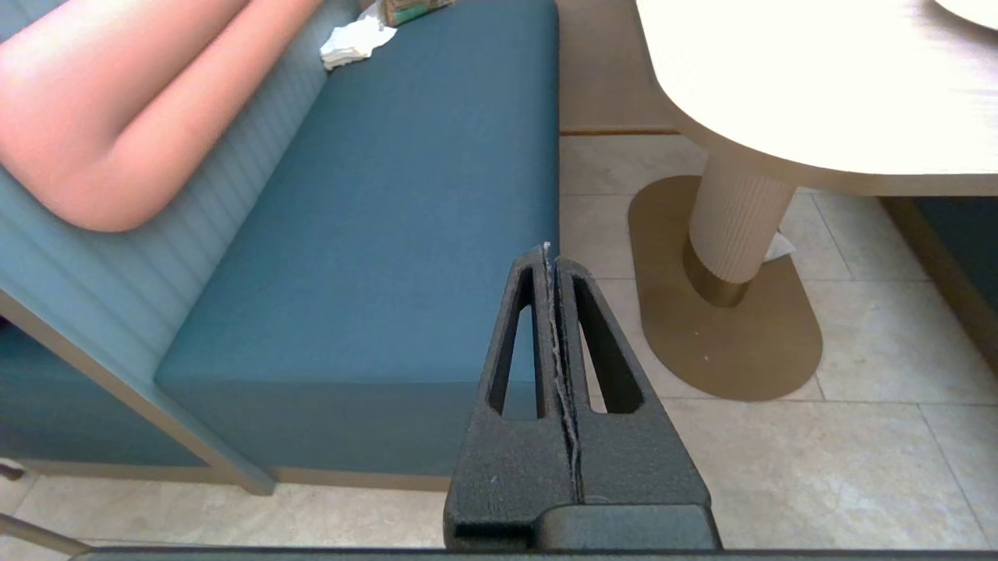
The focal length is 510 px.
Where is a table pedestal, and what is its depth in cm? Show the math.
Position in the image: (729, 324)
Opposite edges: (704, 175), (744, 399)
Size in the image = sqrt((744 - 704)**2 + (399 - 175)**2) = 228 px
True size ~ 46.4 cm
Depth = focal length * true size / size in the image = 510 * 46.4 / 228 = 103.8 cm
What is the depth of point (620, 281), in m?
1.210
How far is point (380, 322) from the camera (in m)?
0.632
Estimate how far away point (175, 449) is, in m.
0.814
